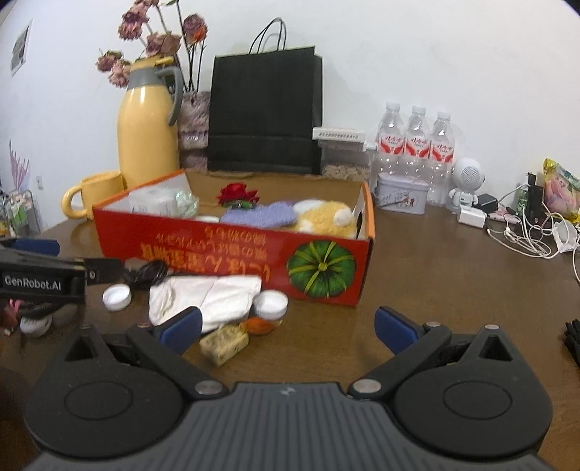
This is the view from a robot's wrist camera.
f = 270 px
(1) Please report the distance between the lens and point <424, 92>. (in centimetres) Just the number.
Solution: 51.0
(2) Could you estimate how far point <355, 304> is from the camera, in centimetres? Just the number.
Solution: 23.9
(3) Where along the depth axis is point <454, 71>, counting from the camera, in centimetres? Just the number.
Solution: 46.2
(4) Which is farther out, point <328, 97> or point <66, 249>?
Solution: point <328, 97>
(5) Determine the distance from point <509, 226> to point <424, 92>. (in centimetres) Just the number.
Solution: 37.6
